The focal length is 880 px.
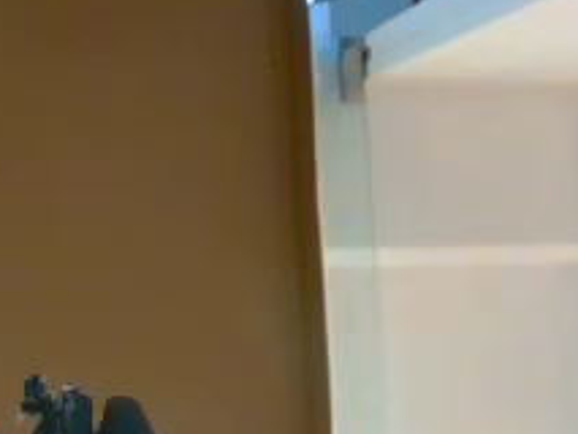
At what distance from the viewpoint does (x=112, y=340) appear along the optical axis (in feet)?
3.155

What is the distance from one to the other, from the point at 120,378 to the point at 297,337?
20.2cm

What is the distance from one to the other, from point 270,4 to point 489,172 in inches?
49.58

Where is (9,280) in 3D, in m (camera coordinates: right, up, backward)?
(-0.304, -0.071, -0.934)

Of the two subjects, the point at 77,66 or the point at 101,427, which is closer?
the point at 101,427

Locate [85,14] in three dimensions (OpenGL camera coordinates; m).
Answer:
(-0.232, 0.231, -0.974)

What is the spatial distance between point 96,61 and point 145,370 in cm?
34.9

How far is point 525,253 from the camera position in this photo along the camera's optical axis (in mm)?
2216

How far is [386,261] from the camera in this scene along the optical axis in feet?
7.010

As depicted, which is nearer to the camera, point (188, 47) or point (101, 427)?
point (101, 427)

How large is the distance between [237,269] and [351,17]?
48.88 inches

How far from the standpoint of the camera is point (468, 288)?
2.190m

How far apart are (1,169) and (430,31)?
1.158 m

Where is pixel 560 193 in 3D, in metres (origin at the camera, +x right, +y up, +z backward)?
(0.618, 0.061, -2.233)

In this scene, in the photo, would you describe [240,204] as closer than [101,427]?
No

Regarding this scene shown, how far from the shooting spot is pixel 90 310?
957 millimetres

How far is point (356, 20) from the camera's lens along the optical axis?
6.929 feet

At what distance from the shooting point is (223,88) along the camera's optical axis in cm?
101.3

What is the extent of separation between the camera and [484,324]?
2.195 meters

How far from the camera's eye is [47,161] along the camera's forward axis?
3.124 ft

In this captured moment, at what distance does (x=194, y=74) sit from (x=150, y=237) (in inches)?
7.61
